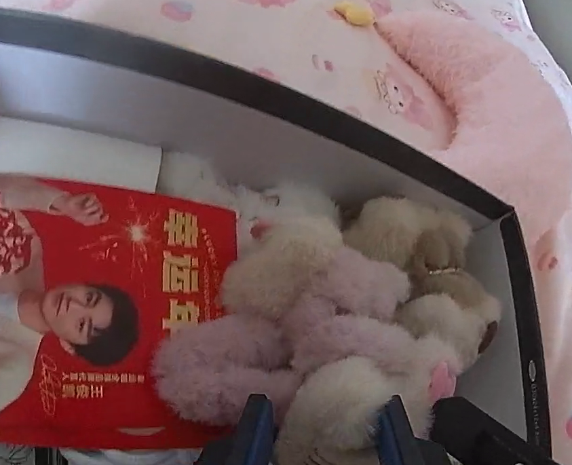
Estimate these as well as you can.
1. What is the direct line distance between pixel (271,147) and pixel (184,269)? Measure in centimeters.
6.4
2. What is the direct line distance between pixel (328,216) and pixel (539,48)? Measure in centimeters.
76.3
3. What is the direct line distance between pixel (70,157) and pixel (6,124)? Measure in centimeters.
3.4
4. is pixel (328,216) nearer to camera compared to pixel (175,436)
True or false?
false
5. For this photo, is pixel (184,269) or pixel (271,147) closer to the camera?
pixel (184,269)
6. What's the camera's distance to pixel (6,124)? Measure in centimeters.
13.8
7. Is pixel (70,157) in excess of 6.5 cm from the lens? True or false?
true
